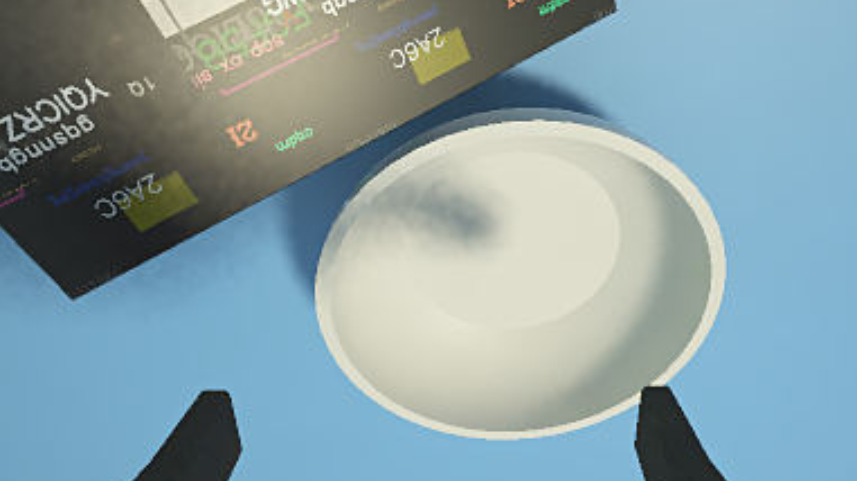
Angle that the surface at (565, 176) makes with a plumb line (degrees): 89°
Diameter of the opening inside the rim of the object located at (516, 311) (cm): 10.7 cm
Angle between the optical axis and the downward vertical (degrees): 35°
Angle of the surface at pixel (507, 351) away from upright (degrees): 53°
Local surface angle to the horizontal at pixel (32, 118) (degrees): 21°
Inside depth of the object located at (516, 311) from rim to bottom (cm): 2.9 cm
